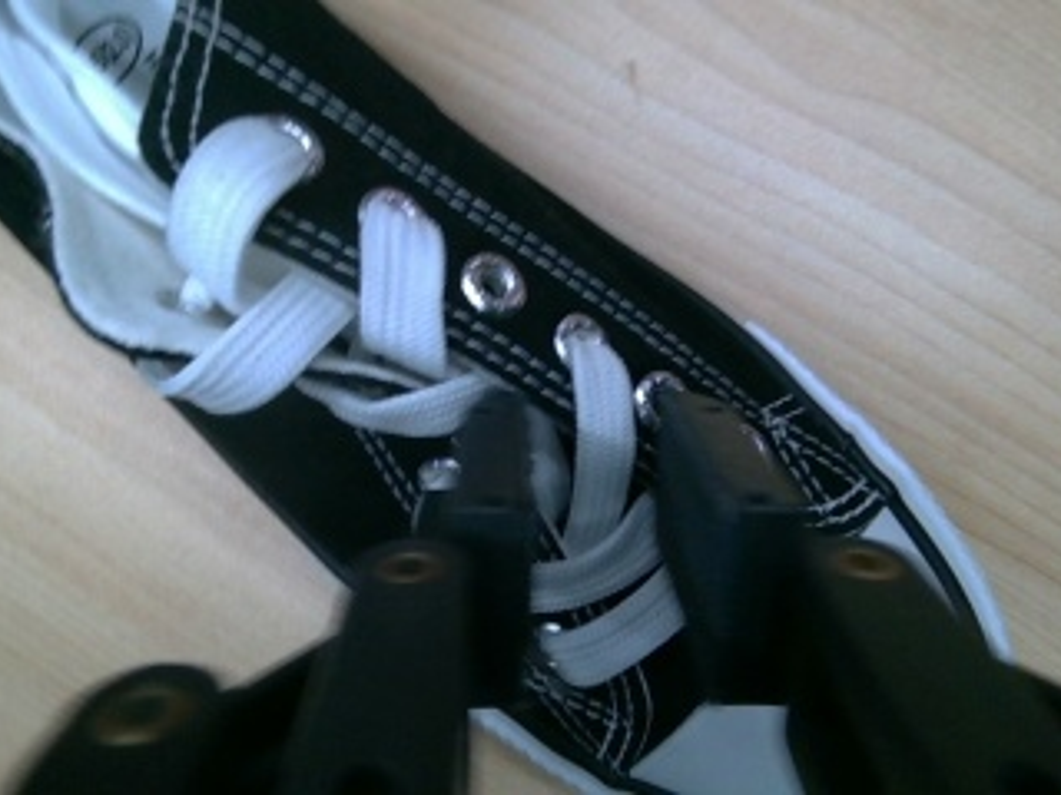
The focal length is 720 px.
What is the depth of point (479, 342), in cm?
11.9
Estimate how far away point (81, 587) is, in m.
0.163
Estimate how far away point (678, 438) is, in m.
0.094
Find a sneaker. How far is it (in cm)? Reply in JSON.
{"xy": [336, 276], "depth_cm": 11.3}
